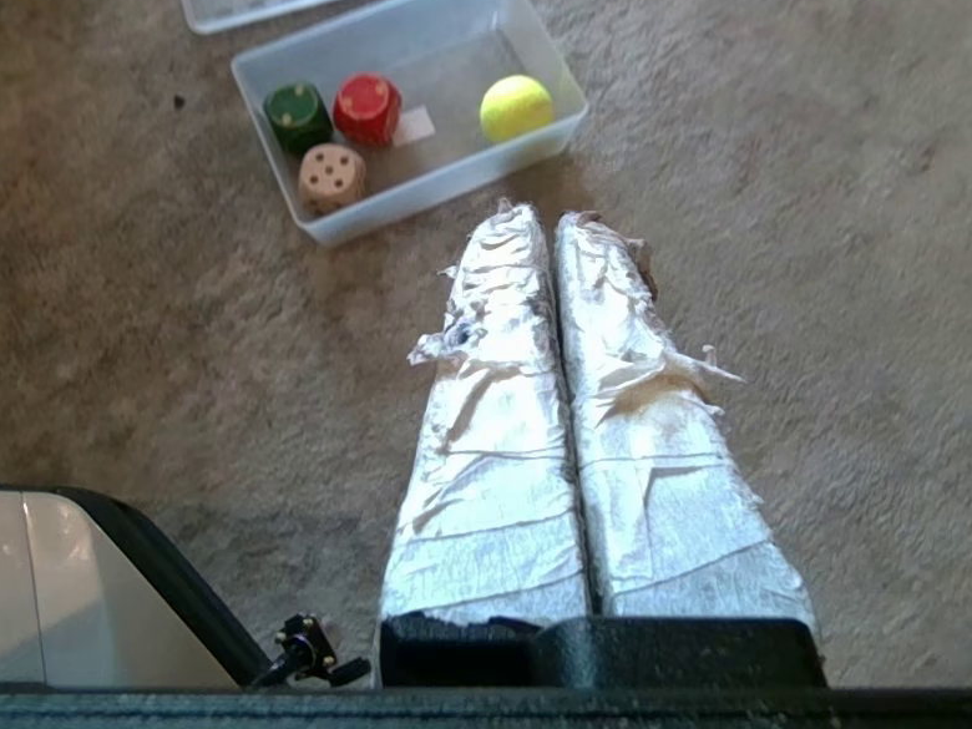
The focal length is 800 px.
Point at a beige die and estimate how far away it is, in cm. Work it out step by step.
Location: (332, 178)
Endpoints: (332, 143), (332, 211)
Size in pixels = 211 - 143 = 68 px
Real size ≈ 5.9 cm
Depth = focal length · real size / size in pixels = 800 · 5.9 / 68 = 69.4 cm
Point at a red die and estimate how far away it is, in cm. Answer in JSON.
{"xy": [368, 109], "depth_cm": 71.1}
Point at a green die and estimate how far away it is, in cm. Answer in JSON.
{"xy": [294, 115], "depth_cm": 70.5}
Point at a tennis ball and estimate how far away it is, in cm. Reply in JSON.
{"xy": [517, 109], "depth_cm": 70.8}
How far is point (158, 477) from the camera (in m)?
0.664
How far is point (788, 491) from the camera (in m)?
0.661
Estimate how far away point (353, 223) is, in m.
0.685
